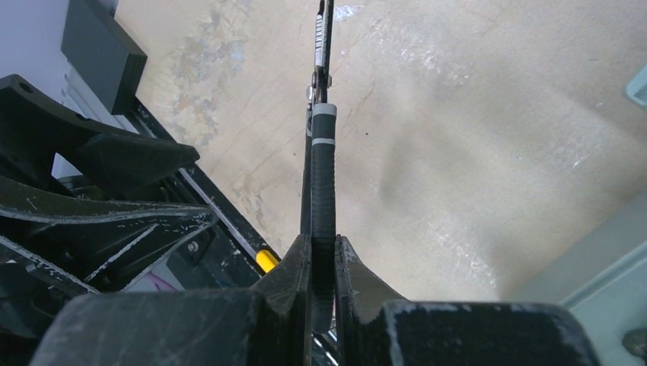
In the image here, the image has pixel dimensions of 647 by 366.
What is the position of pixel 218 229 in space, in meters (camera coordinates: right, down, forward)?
(-0.142, 0.054, 0.423)

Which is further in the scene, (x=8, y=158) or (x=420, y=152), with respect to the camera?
(x=420, y=152)

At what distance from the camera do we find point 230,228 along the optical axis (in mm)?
420

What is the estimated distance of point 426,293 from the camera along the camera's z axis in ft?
0.985

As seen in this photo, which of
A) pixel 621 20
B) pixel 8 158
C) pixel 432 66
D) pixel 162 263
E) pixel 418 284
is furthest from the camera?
pixel 162 263

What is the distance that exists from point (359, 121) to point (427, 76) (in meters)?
0.070

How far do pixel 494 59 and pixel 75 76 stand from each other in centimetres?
61.4

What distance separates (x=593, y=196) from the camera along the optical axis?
22.6 cm

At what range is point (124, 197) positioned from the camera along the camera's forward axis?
0.259m

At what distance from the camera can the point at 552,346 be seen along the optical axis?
1.20 inches

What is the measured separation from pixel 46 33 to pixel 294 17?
1.383ft

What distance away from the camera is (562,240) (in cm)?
24.0

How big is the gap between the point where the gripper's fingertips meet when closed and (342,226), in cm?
18.6

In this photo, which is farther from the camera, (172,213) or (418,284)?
(418,284)

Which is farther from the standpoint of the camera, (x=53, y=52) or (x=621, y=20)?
(x=53, y=52)

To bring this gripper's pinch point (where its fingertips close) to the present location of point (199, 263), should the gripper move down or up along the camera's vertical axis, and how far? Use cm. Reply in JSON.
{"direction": "down", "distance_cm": 7.7}

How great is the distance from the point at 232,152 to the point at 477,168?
268 millimetres

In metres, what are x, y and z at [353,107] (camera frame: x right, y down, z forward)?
(0.022, -0.073, 0.305)

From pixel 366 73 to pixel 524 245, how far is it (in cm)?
19.2

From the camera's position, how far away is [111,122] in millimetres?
506

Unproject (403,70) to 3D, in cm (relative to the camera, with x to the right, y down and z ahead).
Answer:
(6.2, -9.8, 27.7)

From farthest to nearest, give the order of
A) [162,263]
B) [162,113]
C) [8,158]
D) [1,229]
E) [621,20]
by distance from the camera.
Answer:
1. [162,263]
2. [162,113]
3. [621,20]
4. [8,158]
5. [1,229]

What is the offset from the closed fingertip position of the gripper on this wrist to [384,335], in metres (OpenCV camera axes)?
(0.007, -0.012, -0.116)

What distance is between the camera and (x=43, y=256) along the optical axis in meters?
0.163

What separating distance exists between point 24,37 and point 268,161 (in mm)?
426

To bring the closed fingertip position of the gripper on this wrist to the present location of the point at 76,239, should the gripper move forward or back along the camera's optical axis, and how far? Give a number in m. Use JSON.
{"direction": "forward", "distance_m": 0.030}

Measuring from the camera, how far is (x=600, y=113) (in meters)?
0.217
